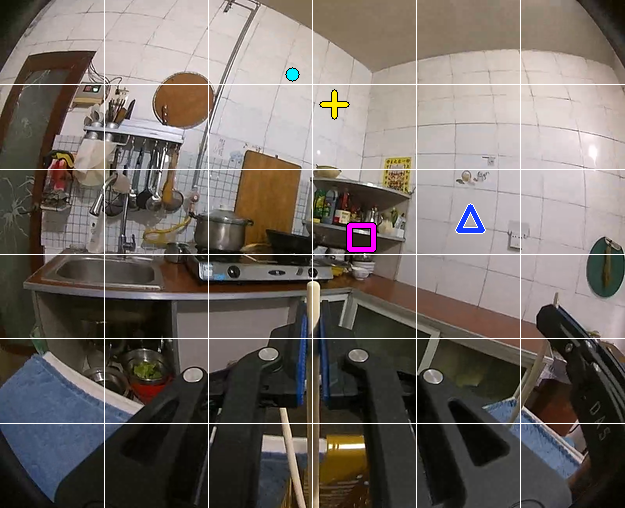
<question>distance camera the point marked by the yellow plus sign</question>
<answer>172.0 centimeters</answer>
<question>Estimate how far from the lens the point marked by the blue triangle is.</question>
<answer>130.5 centimeters</answer>
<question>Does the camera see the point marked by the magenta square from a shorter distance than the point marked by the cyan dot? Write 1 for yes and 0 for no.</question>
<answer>0</answer>
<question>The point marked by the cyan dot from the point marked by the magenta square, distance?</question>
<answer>139.2 centimeters</answer>
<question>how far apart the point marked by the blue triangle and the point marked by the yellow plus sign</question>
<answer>136.2 centimeters</answer>
